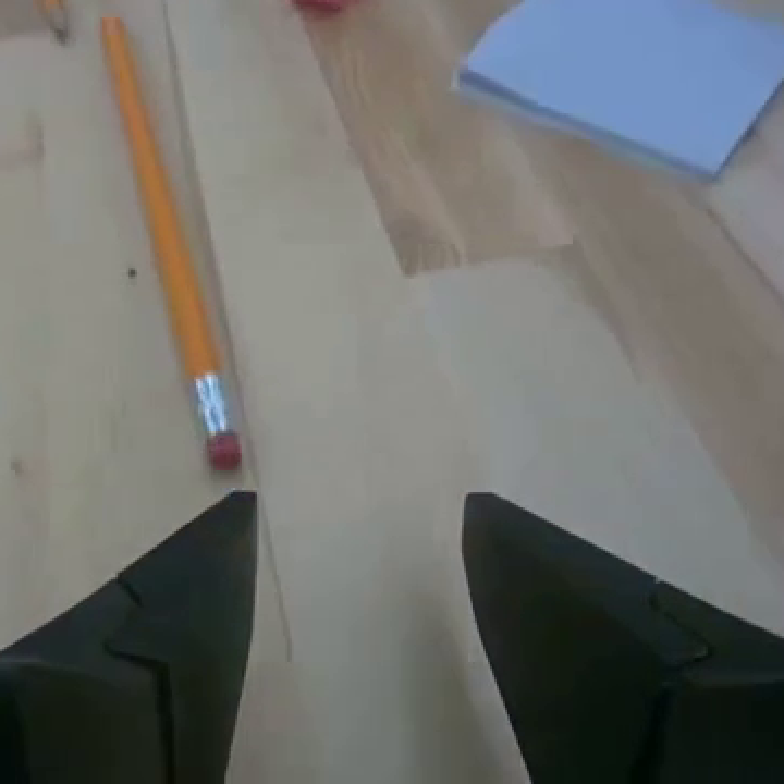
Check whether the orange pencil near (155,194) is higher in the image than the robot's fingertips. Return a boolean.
True.
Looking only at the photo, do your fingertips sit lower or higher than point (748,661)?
The fingertips are higher in the photo.
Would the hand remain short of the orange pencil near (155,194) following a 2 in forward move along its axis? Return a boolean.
True
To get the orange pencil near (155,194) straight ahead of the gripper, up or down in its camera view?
Up in the wrist-cam view.
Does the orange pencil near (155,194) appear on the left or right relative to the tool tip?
The orange pencil near (155,194)? left.
